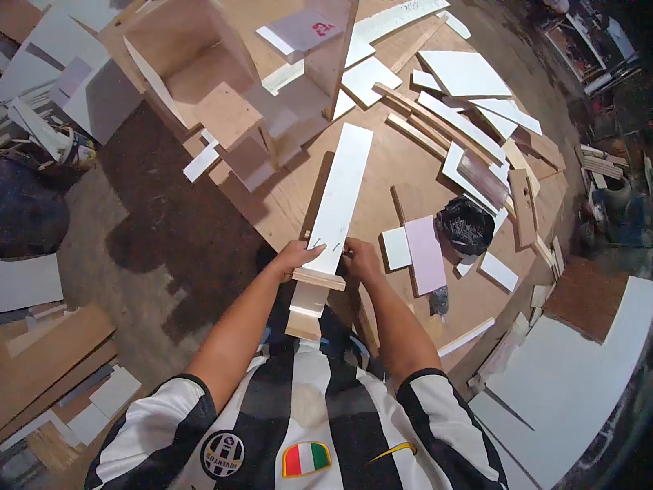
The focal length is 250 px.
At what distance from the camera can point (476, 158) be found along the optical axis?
696 millimetres

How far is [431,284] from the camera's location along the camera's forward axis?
2.337ft

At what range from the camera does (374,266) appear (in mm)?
593

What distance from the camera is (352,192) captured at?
609 millimetres

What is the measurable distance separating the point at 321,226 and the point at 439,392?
446mm

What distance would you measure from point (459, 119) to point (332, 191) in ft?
1.770

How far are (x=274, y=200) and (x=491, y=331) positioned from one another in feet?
6.224

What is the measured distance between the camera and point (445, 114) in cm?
68.6

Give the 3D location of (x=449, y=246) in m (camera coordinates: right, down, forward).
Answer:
(0.381, 0.006, 0.711)

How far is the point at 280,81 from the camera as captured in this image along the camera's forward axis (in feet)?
2.058

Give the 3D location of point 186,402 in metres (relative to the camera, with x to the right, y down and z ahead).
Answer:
(-0.166, 0.199, 0.229)

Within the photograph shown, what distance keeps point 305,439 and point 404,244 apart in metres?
0.576

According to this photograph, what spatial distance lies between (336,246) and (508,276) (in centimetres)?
66.1

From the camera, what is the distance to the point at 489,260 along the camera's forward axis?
71.4 centimetres

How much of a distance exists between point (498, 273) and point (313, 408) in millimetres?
749

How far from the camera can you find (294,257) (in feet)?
1.891

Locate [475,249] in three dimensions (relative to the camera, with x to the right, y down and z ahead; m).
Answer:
(0.482, 0.018, 0.708)

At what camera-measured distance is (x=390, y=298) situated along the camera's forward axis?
51.2cm
